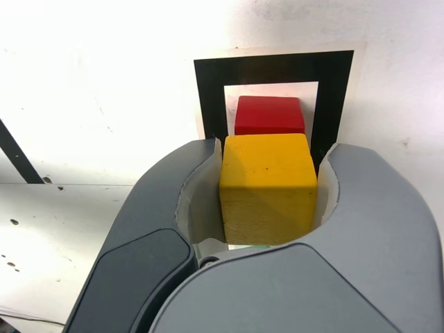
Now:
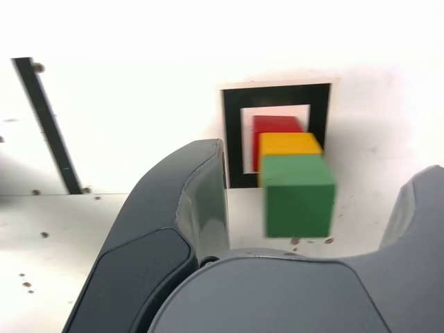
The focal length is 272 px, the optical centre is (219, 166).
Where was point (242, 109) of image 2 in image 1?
[225, 88]
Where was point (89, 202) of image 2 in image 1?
[52, 192]
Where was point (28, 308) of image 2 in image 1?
[18, 283]
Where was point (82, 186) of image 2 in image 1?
[41, 176]
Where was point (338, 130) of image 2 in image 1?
[359, 116]
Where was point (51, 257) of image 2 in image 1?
[27, 242]
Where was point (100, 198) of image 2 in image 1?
[62, 188]
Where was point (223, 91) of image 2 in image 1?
[196, 62]
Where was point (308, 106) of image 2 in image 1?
[316, 84]
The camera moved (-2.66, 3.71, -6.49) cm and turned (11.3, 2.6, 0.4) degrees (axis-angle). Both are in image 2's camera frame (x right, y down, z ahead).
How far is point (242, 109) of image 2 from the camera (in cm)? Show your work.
Match in image 1: (225, 88)
Lens distortion: small
Without the rotation = (225, 88) rotated by (-11.3, -2.6, -0.4) degrees = (212, 144)
Disparity in y = 144 − 109 = 35 px
Pixels from centre = 144 − 166 = -22 px
Depth = (focal length × move down − pixels from centre × move ahead) / disparity = (272 × 3.71 − (-22) × (-6.49)) / 35 = (1009.12 − 142.78) / 35 = 866.34 / 35 = 24.8 cm
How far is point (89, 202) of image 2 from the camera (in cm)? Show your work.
Match in image 1: (52, 192)
Lens distortion: small
Without the rotation = (52, 192) rotated by (-11.3, -2.6, -0.4) degrees = (28, 251)
Disparity in x = 28 − 89 = -61 px
Pixels from centre = 28 − 219 = -191 px
Depth = (focal length × move right − pixels from centre × move ahead) / disparity = (272 × (-2.66) − (-191) × (-6.49)) / (-61) = (-723.52 − 1239.59) / (-61) = -1963.11 / (-61) = 32.2 cm
